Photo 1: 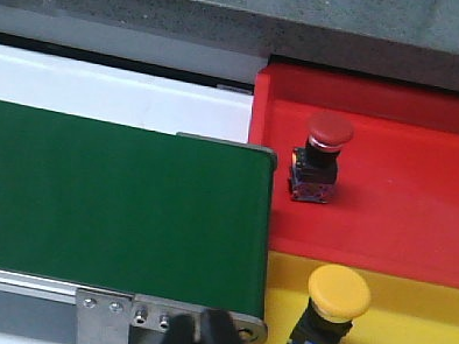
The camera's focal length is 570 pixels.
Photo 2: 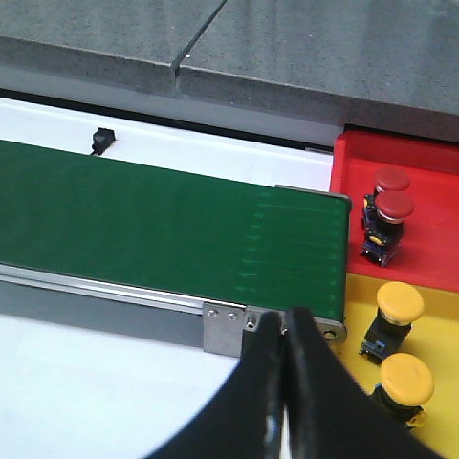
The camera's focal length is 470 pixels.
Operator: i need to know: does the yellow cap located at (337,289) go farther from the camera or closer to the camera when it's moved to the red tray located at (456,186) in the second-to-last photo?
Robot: farther
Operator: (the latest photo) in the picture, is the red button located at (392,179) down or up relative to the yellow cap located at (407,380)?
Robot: up
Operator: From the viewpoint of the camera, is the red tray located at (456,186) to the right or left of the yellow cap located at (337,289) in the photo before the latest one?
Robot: right
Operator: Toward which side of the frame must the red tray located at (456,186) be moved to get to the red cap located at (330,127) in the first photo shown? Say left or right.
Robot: left
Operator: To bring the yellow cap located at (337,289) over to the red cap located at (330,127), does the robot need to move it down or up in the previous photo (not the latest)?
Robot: up
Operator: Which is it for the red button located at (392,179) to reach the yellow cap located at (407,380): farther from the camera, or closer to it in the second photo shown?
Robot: closer
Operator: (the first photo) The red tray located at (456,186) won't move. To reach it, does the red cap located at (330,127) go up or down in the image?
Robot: down
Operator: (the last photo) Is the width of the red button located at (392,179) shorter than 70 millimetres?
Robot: yes
